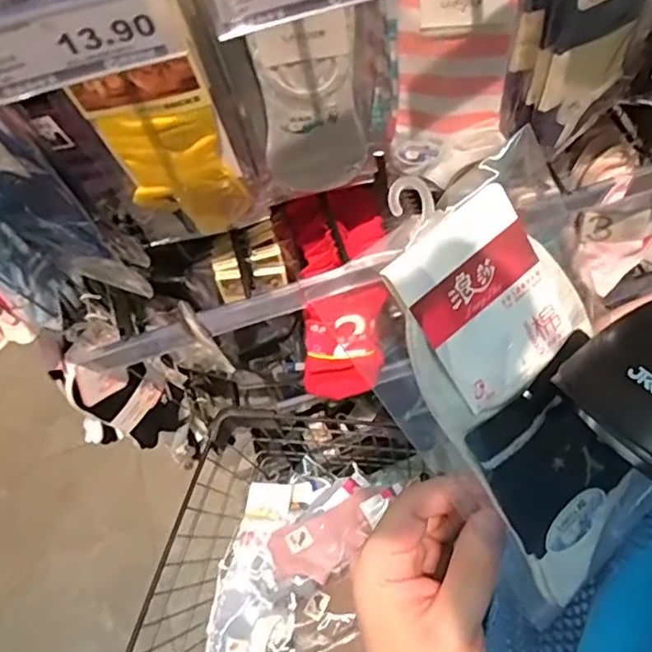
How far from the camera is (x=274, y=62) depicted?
42.9 centimetres

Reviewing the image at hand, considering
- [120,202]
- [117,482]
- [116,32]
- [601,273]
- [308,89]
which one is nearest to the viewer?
[116,32]

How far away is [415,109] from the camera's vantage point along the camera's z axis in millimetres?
486

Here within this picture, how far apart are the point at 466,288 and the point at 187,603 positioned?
0.734 meters

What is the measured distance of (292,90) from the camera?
45.0cm

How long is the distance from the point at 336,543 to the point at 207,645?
0.211 meters

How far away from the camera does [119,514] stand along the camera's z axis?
1.511m

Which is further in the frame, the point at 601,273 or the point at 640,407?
the point at 601,273

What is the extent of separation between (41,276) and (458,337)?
45.2cm

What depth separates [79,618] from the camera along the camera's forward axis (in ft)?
4.440

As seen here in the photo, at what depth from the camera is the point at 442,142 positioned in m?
0.510

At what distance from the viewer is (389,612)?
296 mm

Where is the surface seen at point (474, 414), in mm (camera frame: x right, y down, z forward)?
(65, 38, 252)

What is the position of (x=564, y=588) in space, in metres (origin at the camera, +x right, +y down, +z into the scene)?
(0.122, 0.134, 0.296)

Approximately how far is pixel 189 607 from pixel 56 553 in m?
0.693

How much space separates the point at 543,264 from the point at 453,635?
177 millimetres

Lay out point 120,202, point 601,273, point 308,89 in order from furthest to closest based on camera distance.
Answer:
point 601,273 → point 120,202 → point 308,89

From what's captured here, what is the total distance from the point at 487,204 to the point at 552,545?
17.5 cm

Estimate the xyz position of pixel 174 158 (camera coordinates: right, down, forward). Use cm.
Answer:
(-11.9, -13.5, 48.3)

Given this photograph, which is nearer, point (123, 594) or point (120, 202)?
point (120, 202)

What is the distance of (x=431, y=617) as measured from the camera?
28.0 centimetres

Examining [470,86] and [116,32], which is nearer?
[116,32]

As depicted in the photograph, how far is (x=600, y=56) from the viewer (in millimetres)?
480
